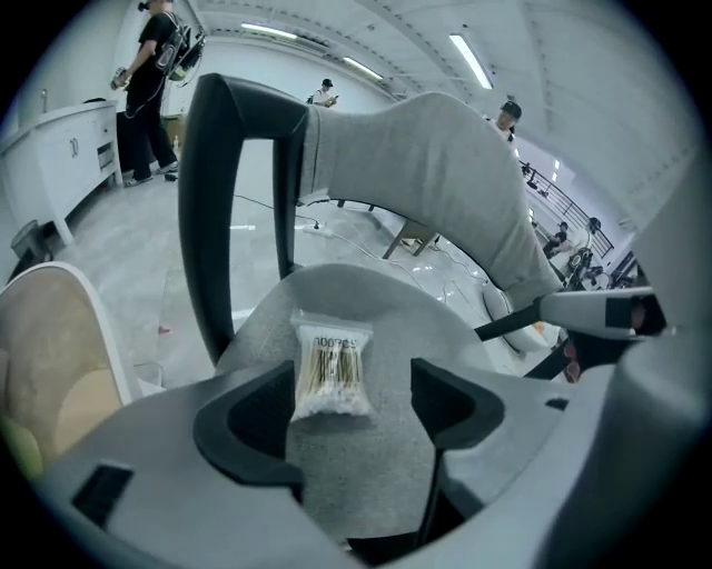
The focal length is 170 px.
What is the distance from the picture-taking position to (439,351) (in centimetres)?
23.1

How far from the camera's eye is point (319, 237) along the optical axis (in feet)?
3.568

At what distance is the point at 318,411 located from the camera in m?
0.109

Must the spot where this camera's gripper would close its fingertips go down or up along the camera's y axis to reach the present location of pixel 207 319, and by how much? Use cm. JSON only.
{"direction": "up", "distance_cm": 2.0}

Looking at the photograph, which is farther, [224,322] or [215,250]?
[224,322]

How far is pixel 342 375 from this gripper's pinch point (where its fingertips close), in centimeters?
3.6

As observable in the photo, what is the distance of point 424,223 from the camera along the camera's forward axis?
33.6 cm

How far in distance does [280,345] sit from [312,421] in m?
0.077

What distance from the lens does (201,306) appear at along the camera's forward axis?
0.106m

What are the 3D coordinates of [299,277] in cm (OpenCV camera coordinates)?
(-7.8, -0.6, 23.4)

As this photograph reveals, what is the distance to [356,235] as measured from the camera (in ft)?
4.239

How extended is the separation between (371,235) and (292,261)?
1.183 m

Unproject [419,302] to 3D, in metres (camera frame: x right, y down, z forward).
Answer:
(0.124, 0.041, 0.303)

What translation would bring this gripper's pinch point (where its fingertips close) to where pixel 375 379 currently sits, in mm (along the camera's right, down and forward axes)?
(15, 53, 55)

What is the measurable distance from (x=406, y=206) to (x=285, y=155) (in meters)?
0.249

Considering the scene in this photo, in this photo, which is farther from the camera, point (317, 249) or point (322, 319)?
point (317, 249)

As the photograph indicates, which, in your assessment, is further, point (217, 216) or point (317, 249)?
point (317, 249)

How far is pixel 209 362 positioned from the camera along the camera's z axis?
1.345 feet

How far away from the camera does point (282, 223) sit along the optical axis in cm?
19.5

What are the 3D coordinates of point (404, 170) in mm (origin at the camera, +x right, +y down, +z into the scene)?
(89, -197, 260)

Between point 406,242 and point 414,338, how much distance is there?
4.699 ft

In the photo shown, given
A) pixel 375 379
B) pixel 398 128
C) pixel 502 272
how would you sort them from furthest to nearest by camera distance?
pixel 502 272
pixel 398 128
pixel 375 379

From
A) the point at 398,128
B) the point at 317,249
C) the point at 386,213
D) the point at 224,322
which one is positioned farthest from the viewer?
the point at 386,213

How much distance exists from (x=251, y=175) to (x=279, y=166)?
190.2 centimetres

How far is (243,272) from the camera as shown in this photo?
0.686 meters

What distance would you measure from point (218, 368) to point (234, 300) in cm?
58.3

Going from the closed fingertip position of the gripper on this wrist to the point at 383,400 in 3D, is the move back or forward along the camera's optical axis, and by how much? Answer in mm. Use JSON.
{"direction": "forward", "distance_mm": 41}
